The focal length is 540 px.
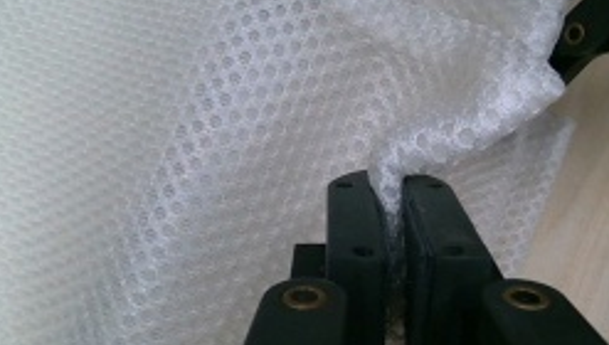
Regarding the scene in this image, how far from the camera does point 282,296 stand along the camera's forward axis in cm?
7.4

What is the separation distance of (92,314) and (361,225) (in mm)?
72

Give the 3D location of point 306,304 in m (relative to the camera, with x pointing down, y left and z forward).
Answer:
(0.018, 0.000, 0.072)

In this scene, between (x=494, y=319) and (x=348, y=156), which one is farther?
(x=348, y=156)

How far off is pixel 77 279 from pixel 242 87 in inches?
2.43

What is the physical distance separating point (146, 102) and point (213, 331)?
0.192 ft

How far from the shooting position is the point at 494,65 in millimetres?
103

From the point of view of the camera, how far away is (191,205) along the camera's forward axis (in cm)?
12.0

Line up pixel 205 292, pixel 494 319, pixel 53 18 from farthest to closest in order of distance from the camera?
pixel 53 18 → pixel 205 292 → pixel 494 319

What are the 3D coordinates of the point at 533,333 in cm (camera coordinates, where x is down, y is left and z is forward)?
(2.0, -2.8, 6.3)

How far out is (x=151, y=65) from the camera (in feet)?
0.468

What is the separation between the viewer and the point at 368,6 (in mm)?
118

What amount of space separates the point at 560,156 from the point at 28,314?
6.29 inches

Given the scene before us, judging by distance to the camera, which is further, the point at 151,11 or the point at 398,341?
the point at 151,11

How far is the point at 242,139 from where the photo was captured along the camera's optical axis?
0.122 m

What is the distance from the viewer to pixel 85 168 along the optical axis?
5.72 inches

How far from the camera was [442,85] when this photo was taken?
0.111 m

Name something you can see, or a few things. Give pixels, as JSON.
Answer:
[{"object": "mesh", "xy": [193, 168]}]
